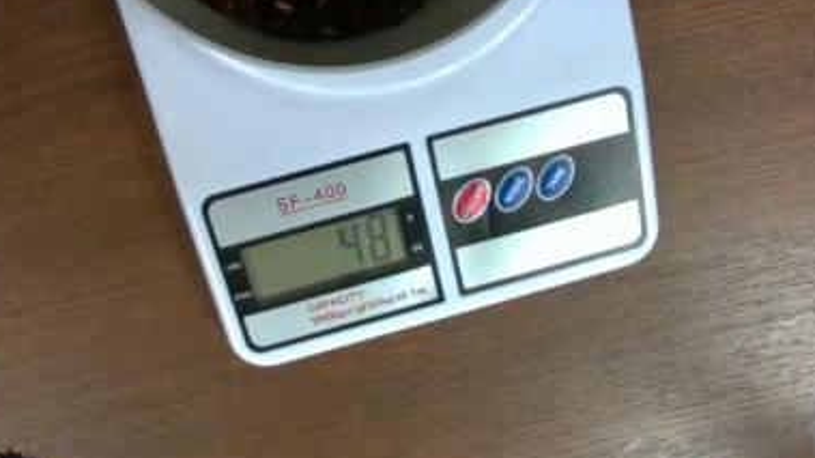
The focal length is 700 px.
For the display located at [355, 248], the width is 1.9 centimeters.
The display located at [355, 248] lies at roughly 22.9 centimeters from the camera.
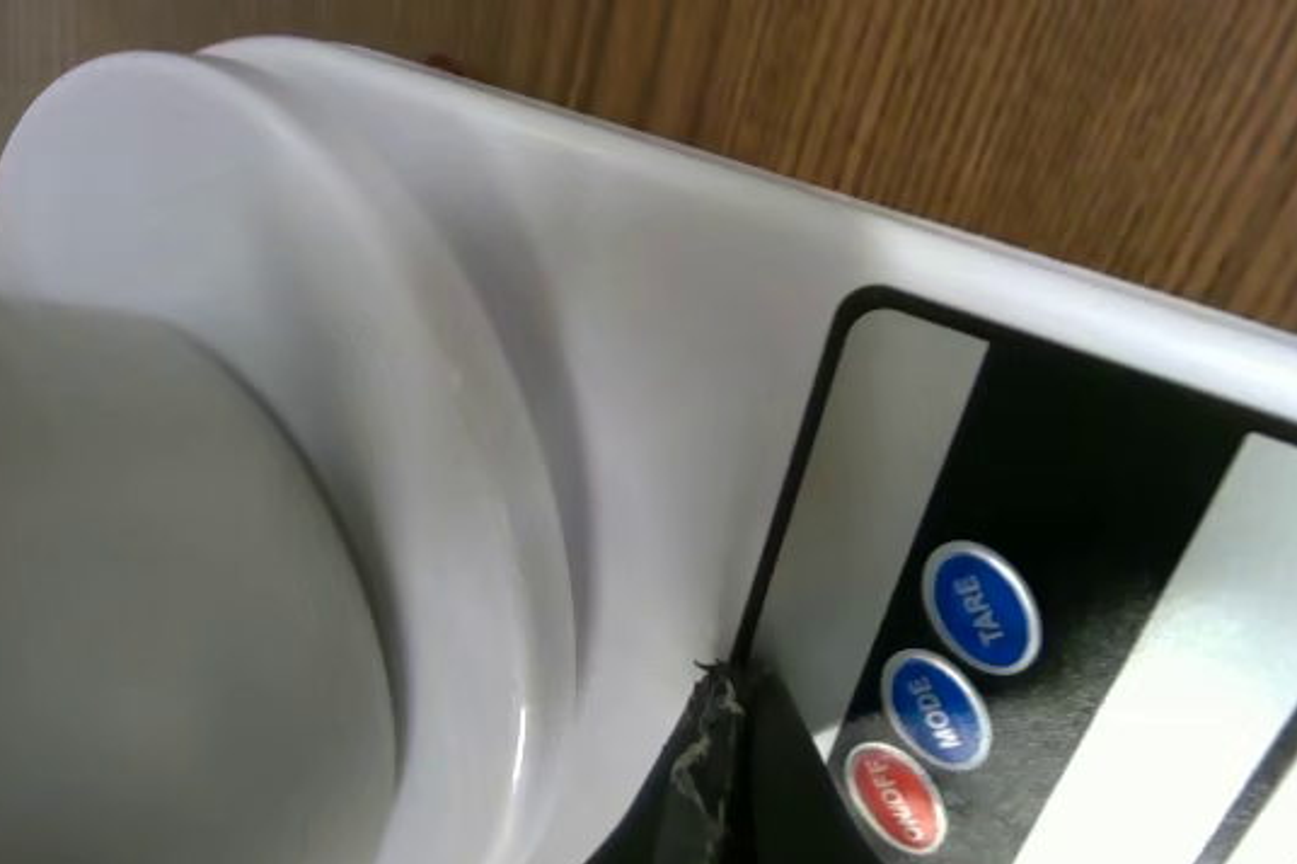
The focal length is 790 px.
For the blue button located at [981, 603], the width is 1.1 centimeters.
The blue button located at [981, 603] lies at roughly 8.2 centimeters from the camera.
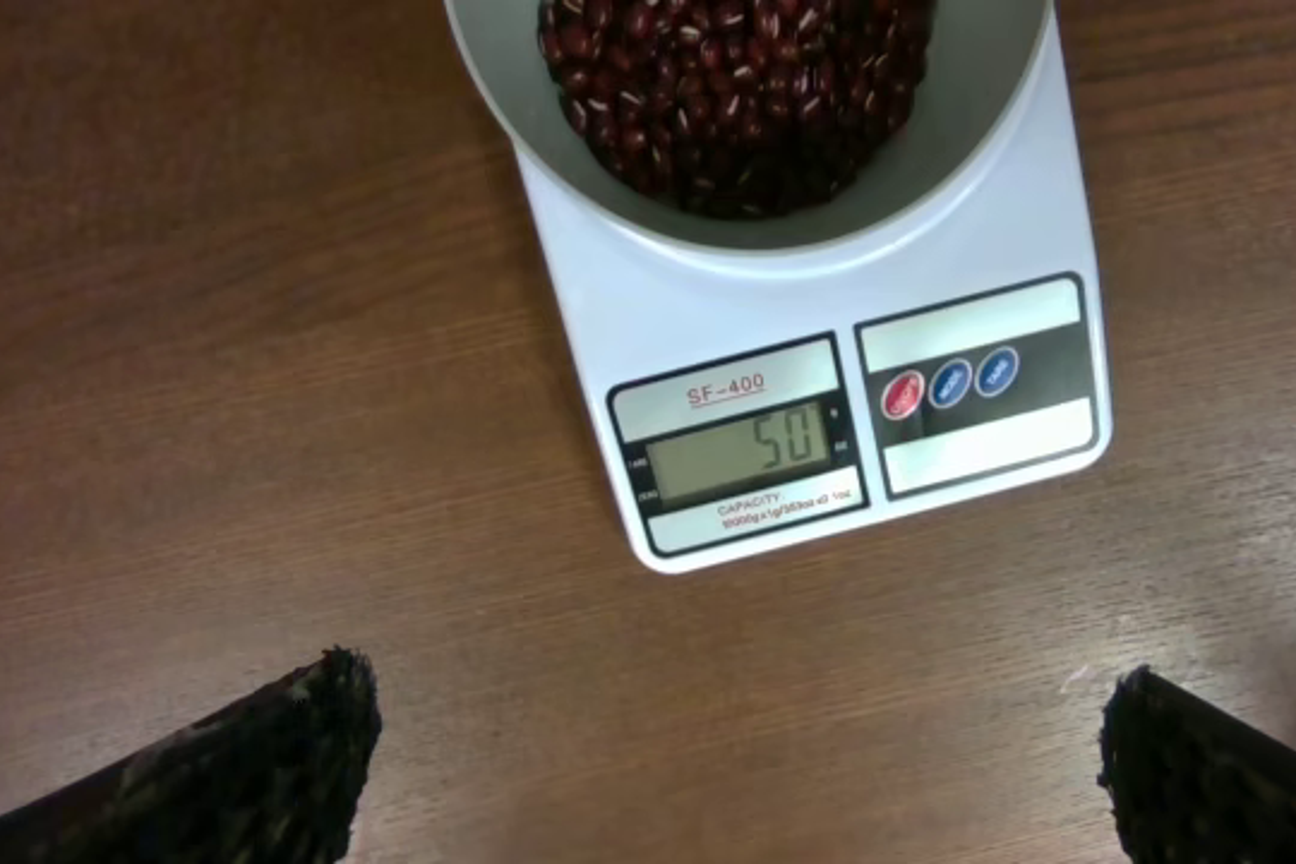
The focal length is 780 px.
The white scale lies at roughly 22.9 centimeters from the camera.
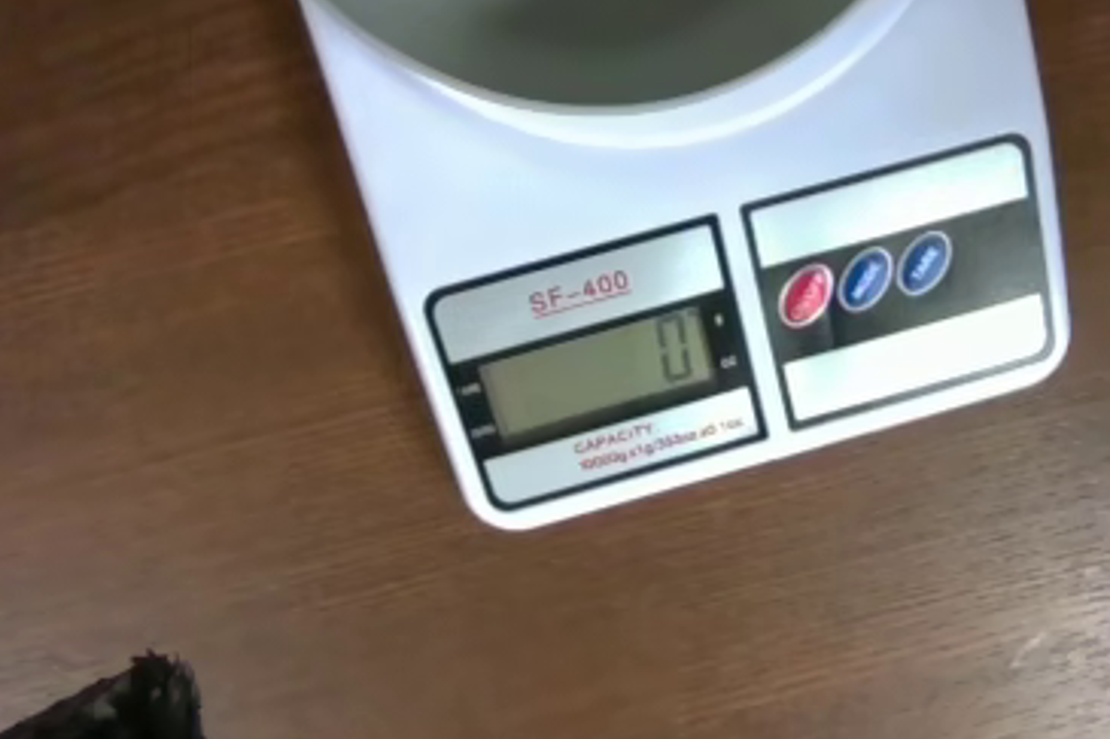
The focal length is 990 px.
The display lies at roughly 22.7 centimeters from the camera.
